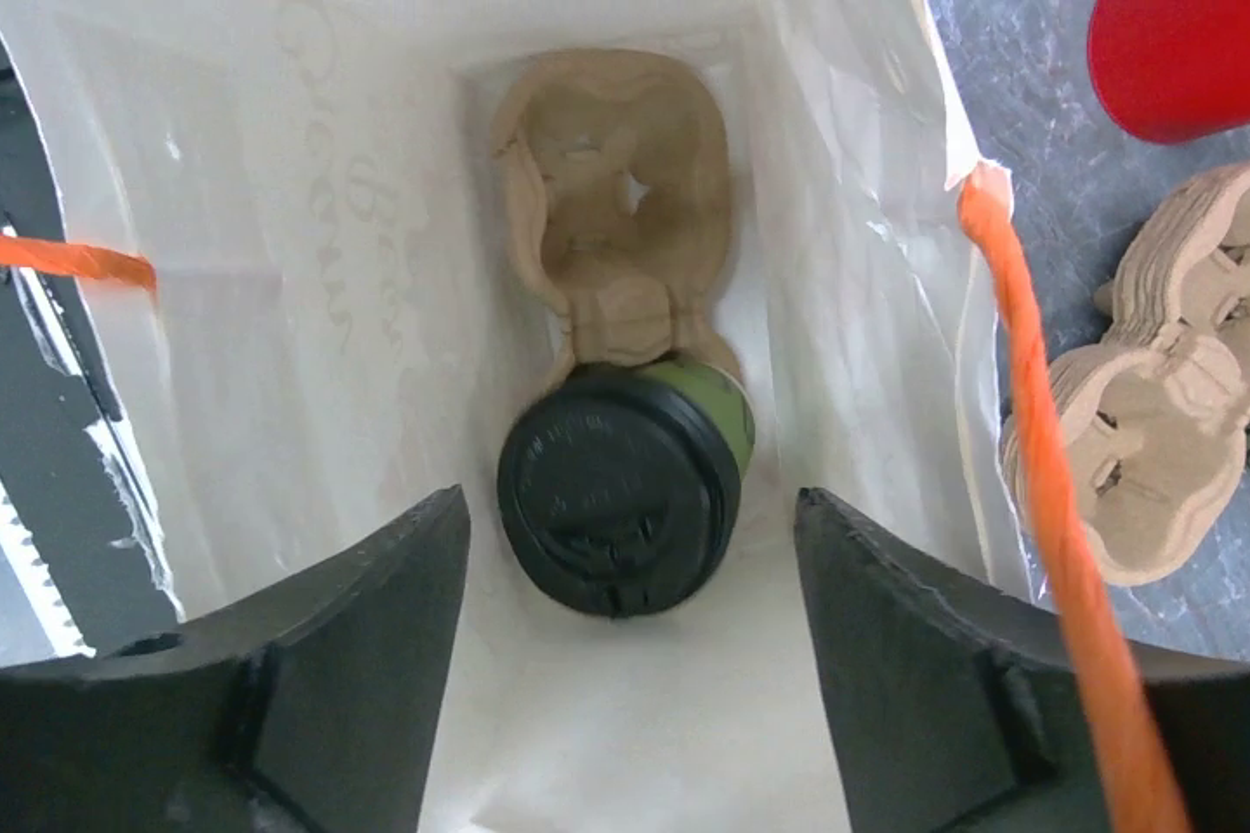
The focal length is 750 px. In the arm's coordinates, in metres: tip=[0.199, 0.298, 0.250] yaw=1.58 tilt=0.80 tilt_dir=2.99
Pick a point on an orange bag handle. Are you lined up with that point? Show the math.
Orange bag handle: at (1141, 788)
Spot straight below the gripper: (560, 403)
Gap right in the image ~ 0.020 m
Gap up in the image ~ 0.002 m
Image right, in the arm's axes = (cos(yaw), sin(yaw)) = (cos(1.58), sin(1.58)) = (-0.009, 1.000)
Image up, in the arm's axes = (-sin(yaw), cos(yaw)) = (-1.000, -0.009)
Move = gap right * image right + gap up * image up = 0.020 * (-0.009, 1.000) + 0.002 * (-1.000, -0.009) = (-0.002, 0.020) m
New position = tip + move = (0.199, 0.298) + (-0.002, 0.020) = (0.197, 0.318) m
Distance to move = sqrt((-0.002)**2 + 0.020**2) = 0.02010 m
Lined up (within 0.02 m)? 0.02010 >= 0.02, so no
